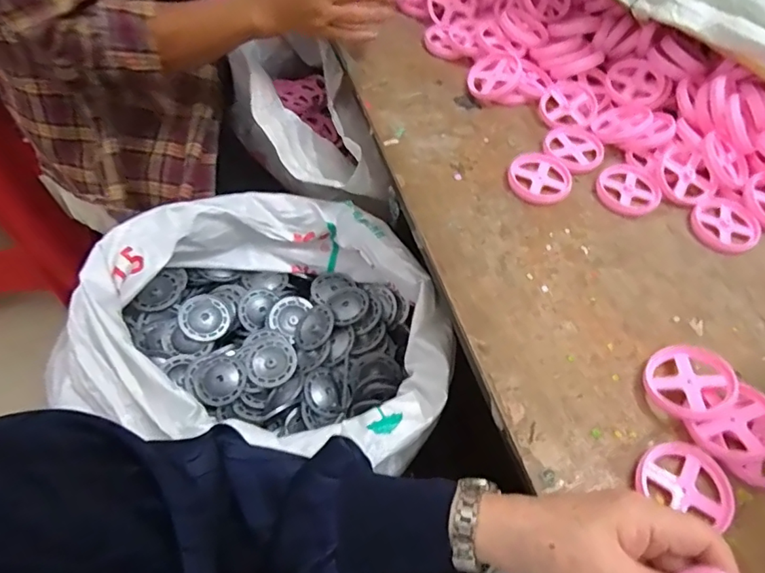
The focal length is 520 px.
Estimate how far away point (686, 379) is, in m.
0.398
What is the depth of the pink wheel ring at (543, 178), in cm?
53.6
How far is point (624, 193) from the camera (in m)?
0.535
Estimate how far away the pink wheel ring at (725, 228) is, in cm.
52.0
